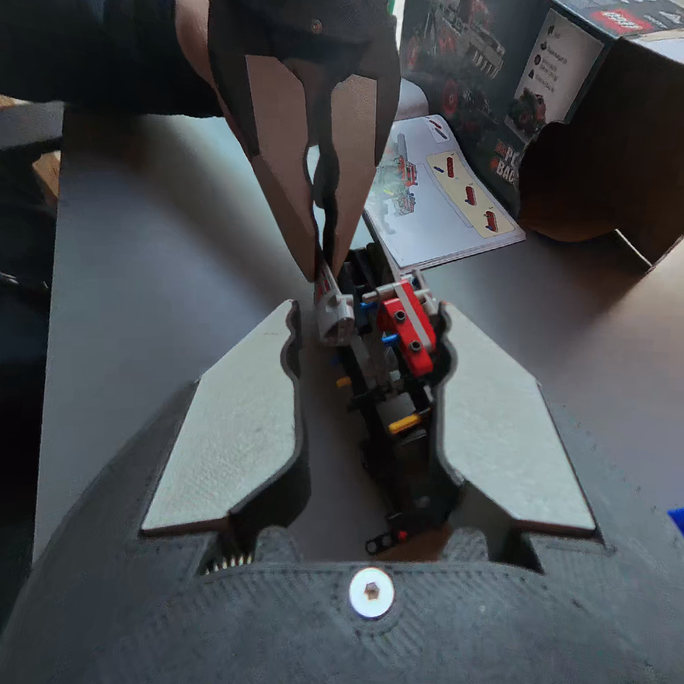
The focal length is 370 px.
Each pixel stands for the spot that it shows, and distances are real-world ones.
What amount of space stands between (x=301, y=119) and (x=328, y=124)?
1.4 centimetres

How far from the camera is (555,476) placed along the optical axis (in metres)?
0.067

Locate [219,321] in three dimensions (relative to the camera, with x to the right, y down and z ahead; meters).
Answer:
(-0.087, -0.015, 0.275)

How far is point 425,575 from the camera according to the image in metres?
0.051

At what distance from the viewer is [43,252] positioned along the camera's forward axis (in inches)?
13.62

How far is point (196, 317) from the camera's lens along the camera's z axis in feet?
0.910

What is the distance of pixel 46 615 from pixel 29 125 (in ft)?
2.146

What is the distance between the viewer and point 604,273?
0.986 feet

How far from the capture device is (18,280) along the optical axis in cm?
31.6

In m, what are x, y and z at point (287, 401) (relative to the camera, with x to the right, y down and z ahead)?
(-0.012, 0.014, 0.088)

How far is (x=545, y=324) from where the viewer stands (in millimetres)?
274

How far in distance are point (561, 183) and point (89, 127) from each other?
1.563 feet

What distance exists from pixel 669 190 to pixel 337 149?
27.4 centimetres

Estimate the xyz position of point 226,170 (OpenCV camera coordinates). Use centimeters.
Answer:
(-10.7, -16.2, 35.8)

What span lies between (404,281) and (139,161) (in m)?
0.319

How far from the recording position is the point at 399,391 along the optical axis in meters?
0.193

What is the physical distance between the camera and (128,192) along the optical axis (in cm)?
34.1
